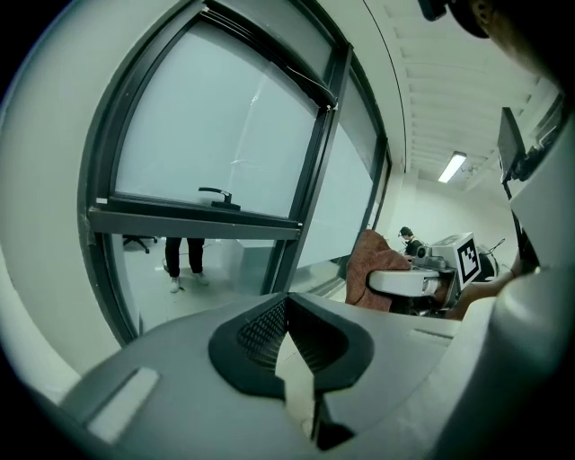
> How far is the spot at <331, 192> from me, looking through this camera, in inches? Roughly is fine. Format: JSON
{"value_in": 44}
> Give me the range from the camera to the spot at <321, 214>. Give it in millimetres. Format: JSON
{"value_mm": 1097}
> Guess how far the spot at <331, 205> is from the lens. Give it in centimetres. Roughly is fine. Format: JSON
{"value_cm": 117}
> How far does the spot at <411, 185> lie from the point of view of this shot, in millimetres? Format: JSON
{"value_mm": 2538}
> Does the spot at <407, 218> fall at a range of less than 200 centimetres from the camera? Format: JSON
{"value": false}
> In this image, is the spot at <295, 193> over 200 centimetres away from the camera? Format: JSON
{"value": false}
